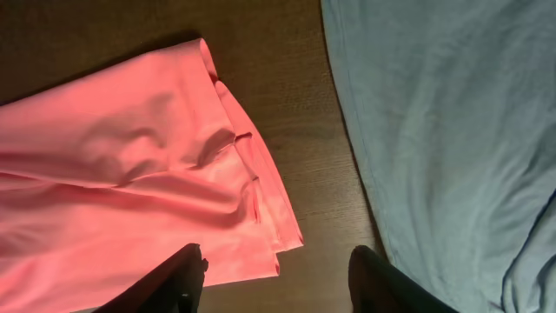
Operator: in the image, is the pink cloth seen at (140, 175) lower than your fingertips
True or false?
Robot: False.
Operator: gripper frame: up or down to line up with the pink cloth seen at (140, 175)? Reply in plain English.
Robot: To aim directly at the pink cloth seen at (140, 175), the end effector must shift, in its own frame, down.
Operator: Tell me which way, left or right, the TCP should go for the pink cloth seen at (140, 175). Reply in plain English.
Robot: The side of the gripper that the pink cloth seen at (140, 175) is on is the left.
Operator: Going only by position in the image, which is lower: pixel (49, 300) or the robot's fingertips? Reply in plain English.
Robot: In the image, pixel (49, 300) appears lower than the robot's fingertips.
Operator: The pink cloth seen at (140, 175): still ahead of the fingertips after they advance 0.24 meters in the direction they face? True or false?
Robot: false
